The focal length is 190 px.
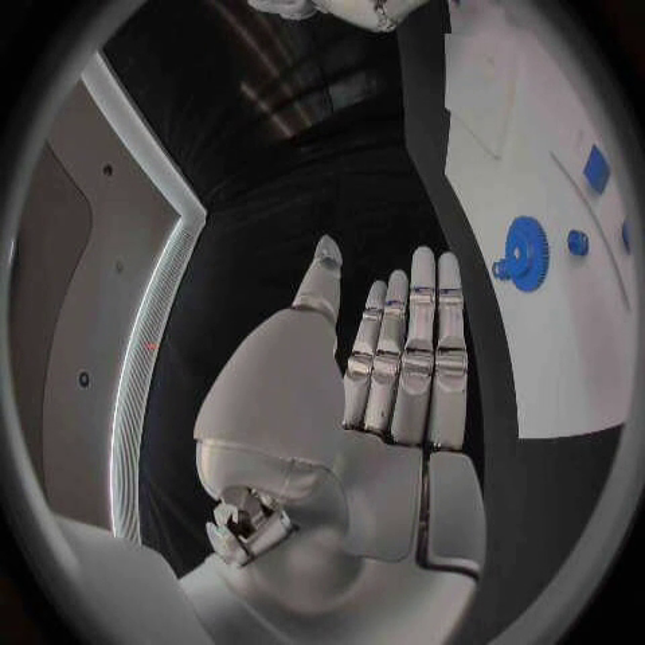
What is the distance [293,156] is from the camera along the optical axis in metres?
1.153

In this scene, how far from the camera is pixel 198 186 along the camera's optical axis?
1344 mm

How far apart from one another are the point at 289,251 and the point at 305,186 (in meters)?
0.447

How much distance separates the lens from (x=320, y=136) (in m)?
1.023

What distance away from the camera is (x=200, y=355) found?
0.940 metres

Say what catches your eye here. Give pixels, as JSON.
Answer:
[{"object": "gear", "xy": [520, 251]}]

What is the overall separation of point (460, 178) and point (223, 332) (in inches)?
42.29

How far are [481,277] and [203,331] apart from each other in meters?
1.261

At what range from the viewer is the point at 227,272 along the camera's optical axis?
1.081 m

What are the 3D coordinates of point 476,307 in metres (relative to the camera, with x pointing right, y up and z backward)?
(0.242, 0.021, -0.236)

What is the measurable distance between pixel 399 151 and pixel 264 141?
95.7 centimetres

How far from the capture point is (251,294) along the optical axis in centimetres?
92.0

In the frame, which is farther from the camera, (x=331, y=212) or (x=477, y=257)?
(x=331, y=212)

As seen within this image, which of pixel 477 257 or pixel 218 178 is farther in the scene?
pixel 218 178

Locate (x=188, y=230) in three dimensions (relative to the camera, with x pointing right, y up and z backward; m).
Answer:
(-1.326, 0.728, -1.425)

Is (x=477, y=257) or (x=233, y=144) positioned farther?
(x=233, y=144)

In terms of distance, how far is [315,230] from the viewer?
904 mm

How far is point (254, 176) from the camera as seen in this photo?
1293mm
